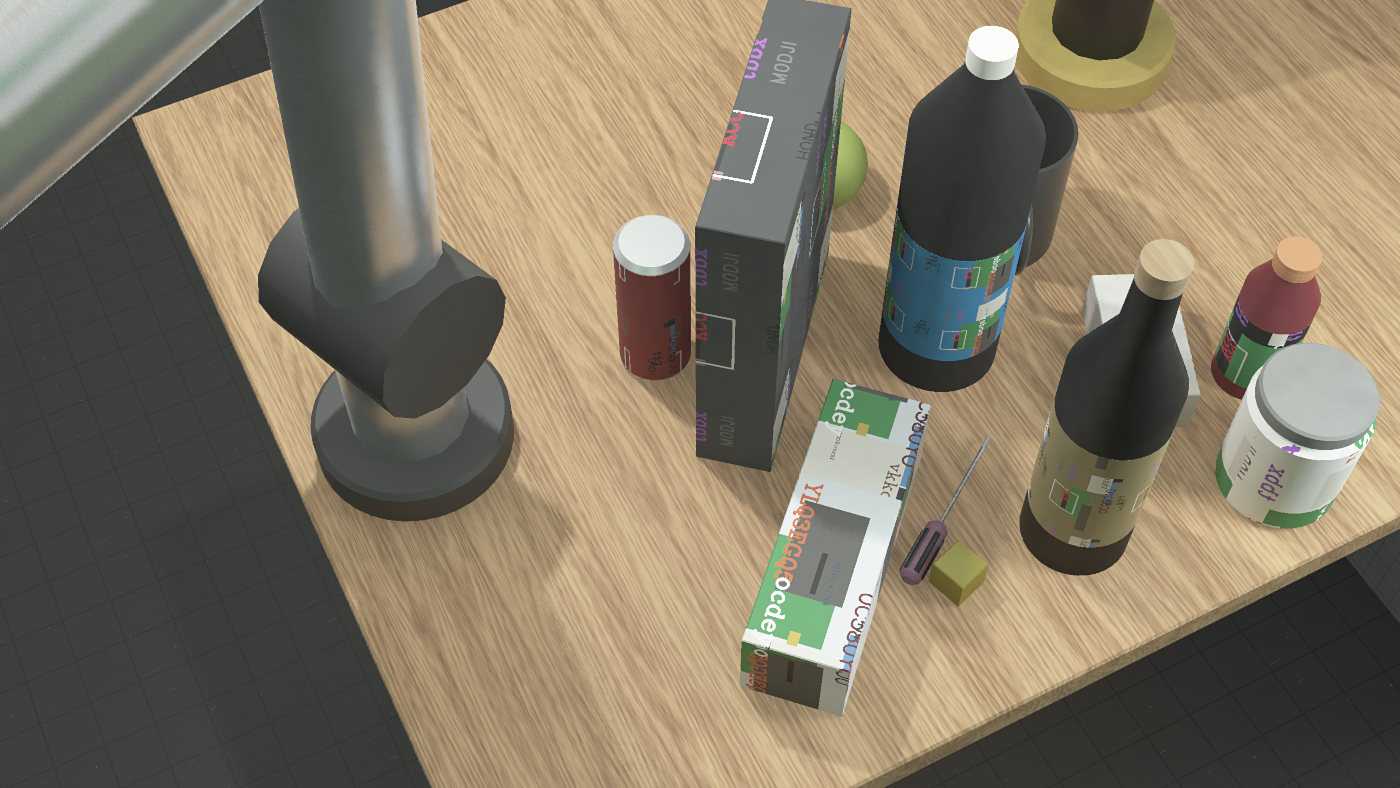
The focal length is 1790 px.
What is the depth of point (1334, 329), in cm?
134.3
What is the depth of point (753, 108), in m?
1.12
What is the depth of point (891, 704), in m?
1.17
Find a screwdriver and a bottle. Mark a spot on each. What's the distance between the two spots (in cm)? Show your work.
Screwdriver: pixel (932, 537), depth ≈ 122.4 cm
Bottle: pixel (1268, 313), depth ≈ 122.7 cm
Offset across the image ≈ 27.8 cm
Depth offset = 122.7 - 122.4 = 0.3 cm
Total distance = sqrt(offset across the image^2 + depth offset^2) = sqrt(27.8^2 + 0.3^2) = 27.8 cm
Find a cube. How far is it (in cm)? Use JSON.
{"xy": [958, 573], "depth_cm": 119.7}
